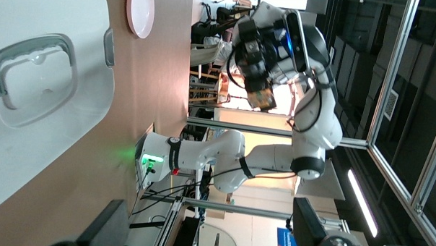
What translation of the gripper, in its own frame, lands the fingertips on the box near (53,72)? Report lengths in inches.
8.2 to the left / 3.0 up / 7.4 forward
